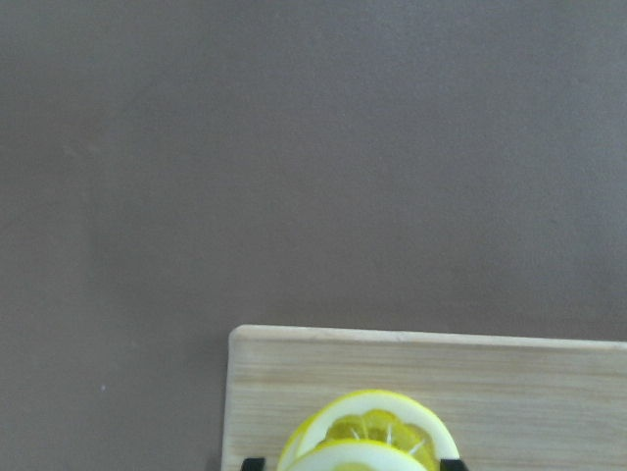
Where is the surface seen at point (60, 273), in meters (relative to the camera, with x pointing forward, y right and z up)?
(0.198, -0.111, -0.017)

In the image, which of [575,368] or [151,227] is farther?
[151,227]

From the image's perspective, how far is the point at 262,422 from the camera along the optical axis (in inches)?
6.97

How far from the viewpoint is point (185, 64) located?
20.5 centimetres

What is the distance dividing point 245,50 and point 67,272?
0.126 m

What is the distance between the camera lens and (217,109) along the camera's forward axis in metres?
0.202

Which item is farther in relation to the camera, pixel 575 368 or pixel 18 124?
pixel 18 124

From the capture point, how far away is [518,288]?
7.52 inches

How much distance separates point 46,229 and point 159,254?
2.05 inches

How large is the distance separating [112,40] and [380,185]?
139 mm

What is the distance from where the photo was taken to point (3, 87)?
20.6 cm

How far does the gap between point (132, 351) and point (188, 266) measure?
1.70 inches

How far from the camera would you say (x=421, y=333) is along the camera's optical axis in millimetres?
187

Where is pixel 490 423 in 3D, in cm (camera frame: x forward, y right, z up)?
(17.4, 6.7, -7.3)

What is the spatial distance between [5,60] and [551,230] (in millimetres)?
256

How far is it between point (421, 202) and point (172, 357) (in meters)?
0.125

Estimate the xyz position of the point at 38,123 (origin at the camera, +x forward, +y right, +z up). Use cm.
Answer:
(20.4, -12.5, 5.0)

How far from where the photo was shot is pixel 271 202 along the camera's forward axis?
19.8 centimetres

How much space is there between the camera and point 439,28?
202 mm

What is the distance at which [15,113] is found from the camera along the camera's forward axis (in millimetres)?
205
